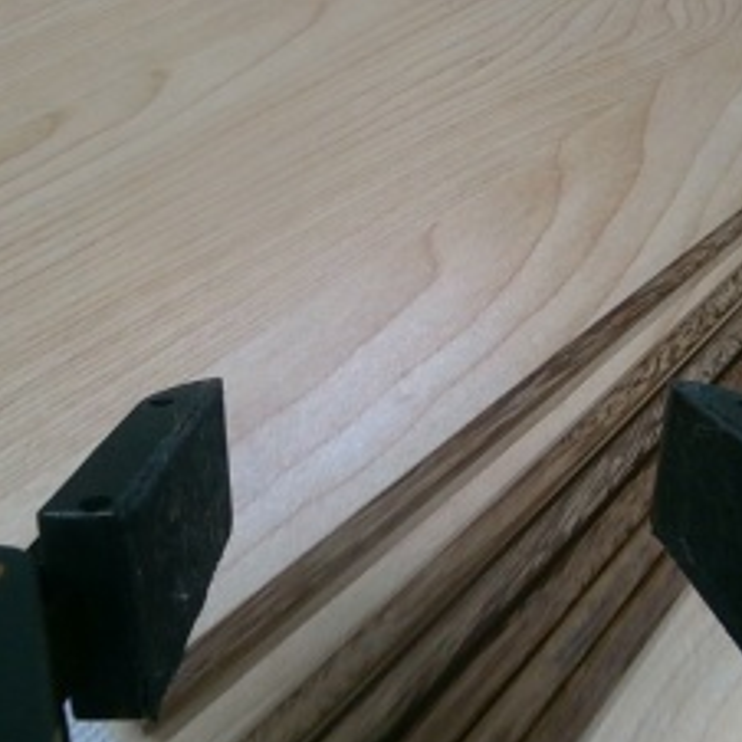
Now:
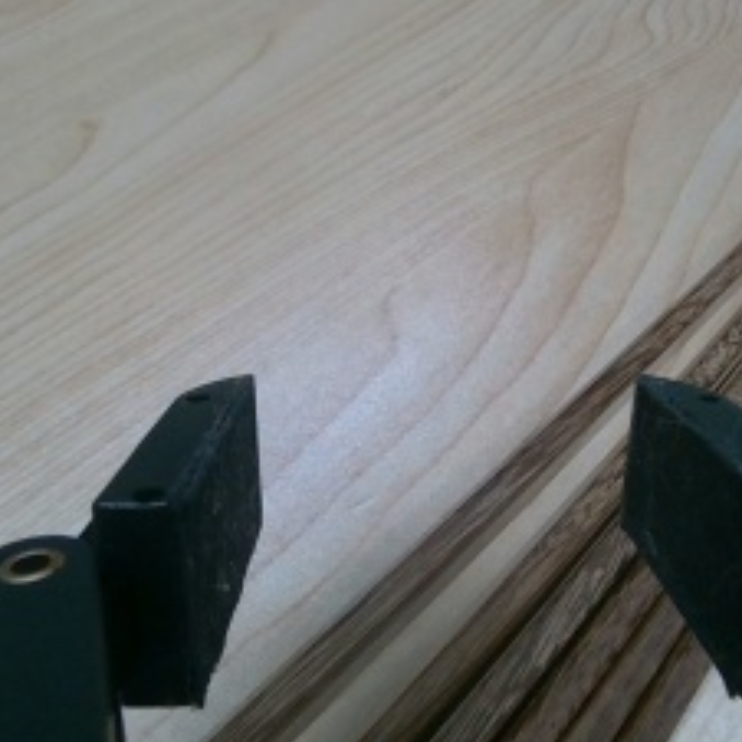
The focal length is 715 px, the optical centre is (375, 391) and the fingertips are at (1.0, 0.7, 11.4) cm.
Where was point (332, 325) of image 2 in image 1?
[380, 251]
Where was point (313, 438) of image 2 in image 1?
[364, 342]
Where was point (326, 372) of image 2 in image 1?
[374, 290]
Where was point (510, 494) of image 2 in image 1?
[540, 393]
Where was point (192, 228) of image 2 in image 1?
[253, 165]
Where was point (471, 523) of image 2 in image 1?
[505, 415]
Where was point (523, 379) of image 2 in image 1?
[552, 304]
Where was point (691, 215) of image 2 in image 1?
[706, 175]
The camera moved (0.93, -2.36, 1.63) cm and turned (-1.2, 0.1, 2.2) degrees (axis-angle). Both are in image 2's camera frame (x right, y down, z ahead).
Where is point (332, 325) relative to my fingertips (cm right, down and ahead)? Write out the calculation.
In image 1: (380, 251)
Lens distortion: small
With the camera's turn undone = (380, 251) rotated by (1.2, -0.1, -2.2) degrees = (373, 235)
Parallax in y = 235 - 325 = -90 px
Pixels from centre = 235 - 391 = -156 px
Depth = (focal length * move down - pixels from centre * move ahead) / parallax = (715 * (-2.36) - (-156) * 1.63) / (-90) = (-1687.4 - (-254.28)) / (-90) = -1433.12 / (-90) = 15.9 cm
Right of the camera = (x - centre x) * depth / focal length = (332 - 375) * 15.9 / 715 = -1.0 cm
Down from the camera = (y - centre y) * depth / focal length = (325 - 391) * 15.9 / 715 = -1.5 cm
Offset = (right, down, depth) - fingertips = (-1.0, -1.5, 15.9) - (1.0, 0.7, 11.4) = (-2.0, -2.2, 4.5) cm
Between the fingers? no
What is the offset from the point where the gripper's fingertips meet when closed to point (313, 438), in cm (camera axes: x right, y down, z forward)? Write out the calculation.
In image 1: (364, 342)
Lens distortion: small
With the camera's turn undone = (364, 342) rotated by (1.2, -0.1, -2.2) degrees = (361, 327)
Parallax in y = 327 - 438 = -111 px
Pixels from centre = 327 - 391 = -64 px
Depth = (focal length * move down - pixels from centre * move ahead) / parallax = (715 * (-2.36) - (-64) * 1.63) / (-111) = (-1687.4 - (-104.32)) / (-111) = -1583.08 / (-111) = 14.3 cm
Right of the camera = (x - centre x) * depth / focal length = (313 - 375) * 14.3 / 715 = -1.2 cm
Down from the camera = (y - centre y) * depth / focal length = (438 - 391) * 14.3 / 715 = 0.9 cm
Offset = (right, down, depth) - fingertips = (-1.2, 0.9, 14.3) - (1.0, 0.7, 11.4) = (-2.2, 0.2, 2.9) cm
Between the fingers? no
